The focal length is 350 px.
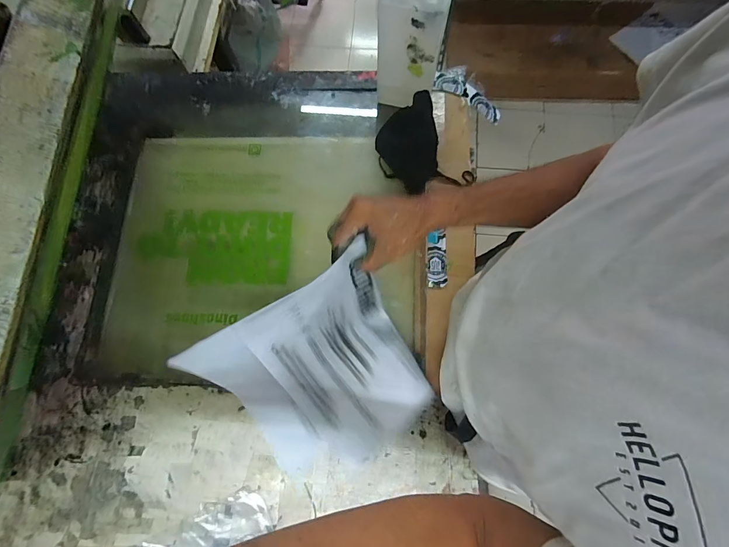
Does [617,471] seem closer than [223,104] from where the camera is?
Yes

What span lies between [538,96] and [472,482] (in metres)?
1.57

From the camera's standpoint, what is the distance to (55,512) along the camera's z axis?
1.578 feet

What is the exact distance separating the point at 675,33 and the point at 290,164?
2.00 meters

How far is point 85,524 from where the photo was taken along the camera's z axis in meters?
0.48

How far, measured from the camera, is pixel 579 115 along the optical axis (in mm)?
1495

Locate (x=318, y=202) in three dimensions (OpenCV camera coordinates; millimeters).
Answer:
(-80, -124, 609)

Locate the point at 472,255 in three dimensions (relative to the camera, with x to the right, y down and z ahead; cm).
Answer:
(17.6, -2.9, 57.1)

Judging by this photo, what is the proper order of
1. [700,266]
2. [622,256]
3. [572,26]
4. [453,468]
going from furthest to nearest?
1. [572,26]
2. [453,468]
3. [622,256]
4. [700,266]

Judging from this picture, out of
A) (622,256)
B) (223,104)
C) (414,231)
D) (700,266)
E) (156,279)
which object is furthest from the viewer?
(223,104)

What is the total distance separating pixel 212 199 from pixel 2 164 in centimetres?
41.5

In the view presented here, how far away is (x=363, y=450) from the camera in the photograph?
1.643 feet

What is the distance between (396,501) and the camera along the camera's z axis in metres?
0.30

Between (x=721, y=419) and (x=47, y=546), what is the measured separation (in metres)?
0.73

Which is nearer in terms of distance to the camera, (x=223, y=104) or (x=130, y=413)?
(x=130, y=413)

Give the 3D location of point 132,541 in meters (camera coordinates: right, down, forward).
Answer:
(-0.314, 0.361, 0.473)

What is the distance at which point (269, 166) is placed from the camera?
0.62m

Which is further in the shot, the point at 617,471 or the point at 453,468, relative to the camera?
the point at 453,468

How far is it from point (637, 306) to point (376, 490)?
0.43 m

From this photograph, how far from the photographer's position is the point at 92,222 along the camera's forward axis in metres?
0.59

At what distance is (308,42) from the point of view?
5.043ft

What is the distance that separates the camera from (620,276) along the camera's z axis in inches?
7.98

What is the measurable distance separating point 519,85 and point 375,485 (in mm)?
1603
